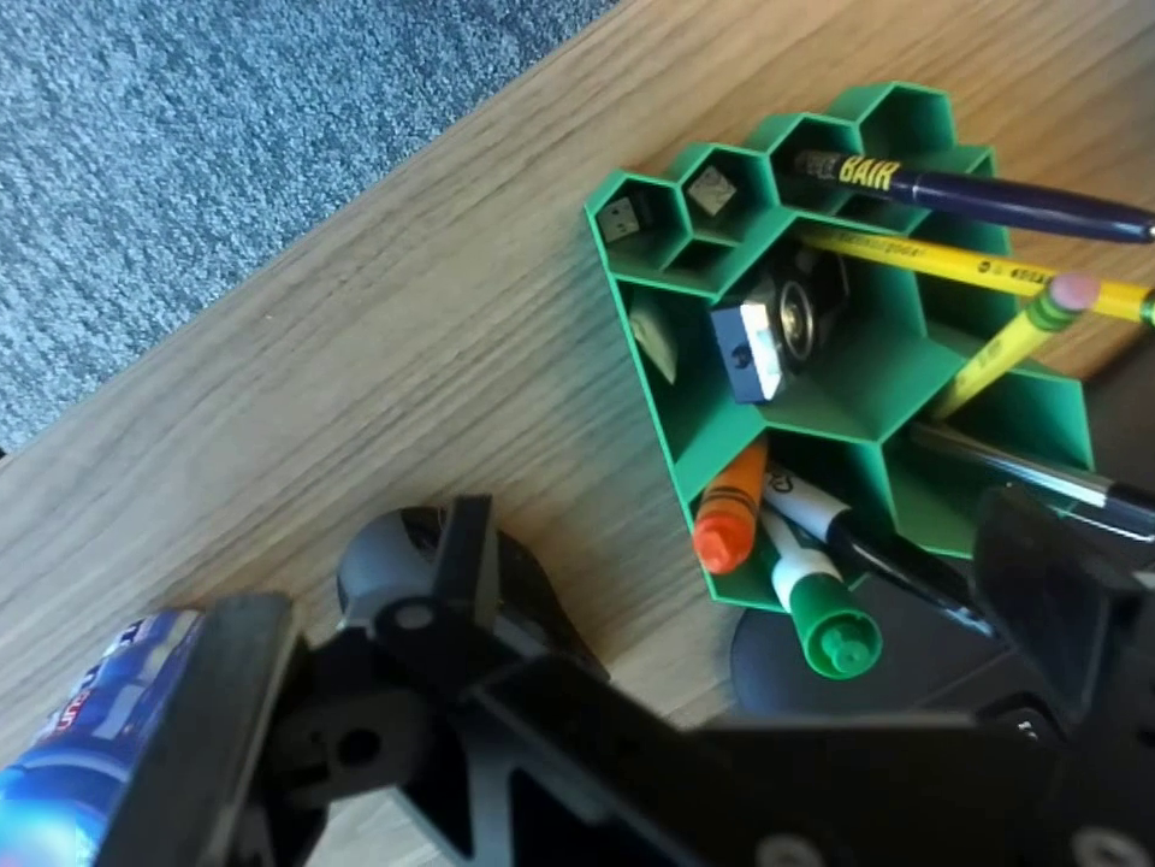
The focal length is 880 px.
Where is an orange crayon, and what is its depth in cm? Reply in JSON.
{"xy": [733, 495], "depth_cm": 21.4}
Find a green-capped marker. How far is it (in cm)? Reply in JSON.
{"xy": [835, 627], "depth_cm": 20.5}
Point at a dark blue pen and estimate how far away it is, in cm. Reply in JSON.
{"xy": [1006, 202], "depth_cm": 19.8}
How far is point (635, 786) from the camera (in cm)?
7.9
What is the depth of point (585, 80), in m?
0.275
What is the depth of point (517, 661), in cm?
9.8
